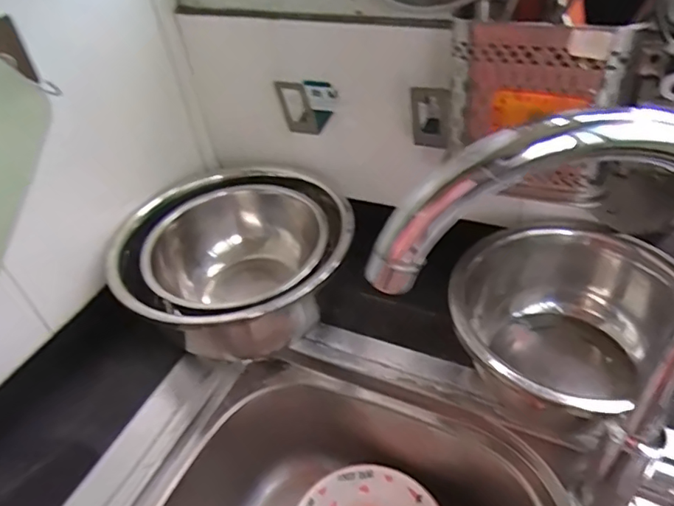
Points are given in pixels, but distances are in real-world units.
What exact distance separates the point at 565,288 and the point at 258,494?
43.2cm

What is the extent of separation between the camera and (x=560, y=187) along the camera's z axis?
0.49 m

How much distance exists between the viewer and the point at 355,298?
650mm

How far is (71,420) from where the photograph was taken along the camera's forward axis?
0.57m

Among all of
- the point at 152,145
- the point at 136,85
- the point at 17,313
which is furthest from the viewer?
the point at 152,145

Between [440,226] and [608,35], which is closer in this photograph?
[440,226]

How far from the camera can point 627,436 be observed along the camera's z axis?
39.2 centimetres

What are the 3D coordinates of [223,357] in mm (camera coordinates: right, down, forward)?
(-128, 117, 597)

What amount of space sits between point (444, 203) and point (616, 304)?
342 mm

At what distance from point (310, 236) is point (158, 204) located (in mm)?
195

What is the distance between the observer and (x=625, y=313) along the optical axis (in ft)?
1.66

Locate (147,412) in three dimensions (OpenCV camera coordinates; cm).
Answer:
(-20.3, 17.1, 57.3)

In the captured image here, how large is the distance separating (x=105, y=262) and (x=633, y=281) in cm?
55.2

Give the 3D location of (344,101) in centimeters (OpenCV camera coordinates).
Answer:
(0.9, -18.4, 64.6)

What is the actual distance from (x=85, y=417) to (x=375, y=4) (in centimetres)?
54.3

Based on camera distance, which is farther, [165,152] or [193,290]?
[165,152]

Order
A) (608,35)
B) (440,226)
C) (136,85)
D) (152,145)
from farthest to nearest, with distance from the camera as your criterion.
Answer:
(152,145) > (136,85) > (608,35) > (440,226)

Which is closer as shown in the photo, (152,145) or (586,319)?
(586,319)

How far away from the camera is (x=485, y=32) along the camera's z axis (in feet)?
1.47

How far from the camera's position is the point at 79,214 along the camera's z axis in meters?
0.70

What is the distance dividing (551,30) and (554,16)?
0.01m

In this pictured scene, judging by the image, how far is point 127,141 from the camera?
815mm

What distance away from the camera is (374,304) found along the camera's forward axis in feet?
2.14
